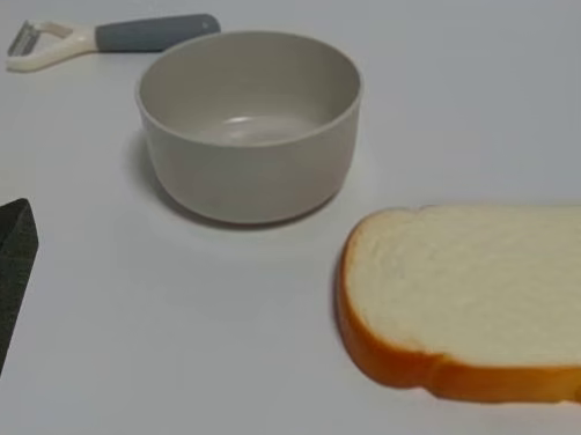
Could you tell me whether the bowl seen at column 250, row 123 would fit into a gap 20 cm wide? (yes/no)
yes
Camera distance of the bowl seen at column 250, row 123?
17.4 in
